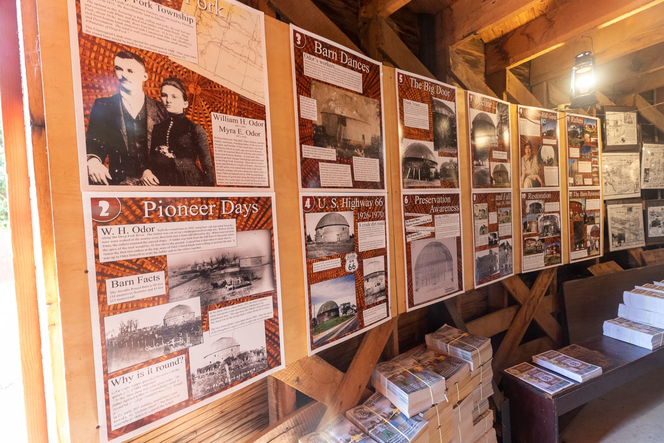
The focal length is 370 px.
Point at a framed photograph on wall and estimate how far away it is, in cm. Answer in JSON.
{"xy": [621, 128], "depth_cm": 250.7}
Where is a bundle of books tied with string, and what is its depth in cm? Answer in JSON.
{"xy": [408, 383], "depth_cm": 130.3}
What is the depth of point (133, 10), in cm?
83.8
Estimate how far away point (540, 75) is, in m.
2.30
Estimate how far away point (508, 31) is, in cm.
200.0
